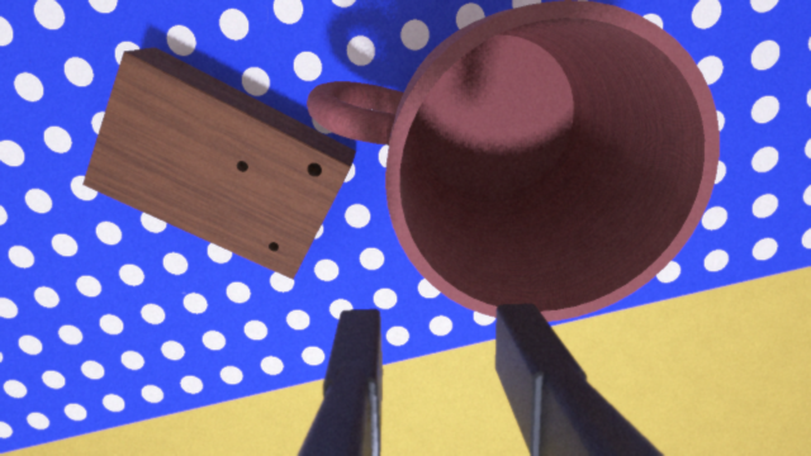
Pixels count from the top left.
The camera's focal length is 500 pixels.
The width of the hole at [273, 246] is 0.5 centimeters.
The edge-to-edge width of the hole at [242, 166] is 0.5 centimeters.
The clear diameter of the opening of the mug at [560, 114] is 8.7 centimeters.
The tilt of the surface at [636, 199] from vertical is 3 deg.
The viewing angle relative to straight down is 23 deg.
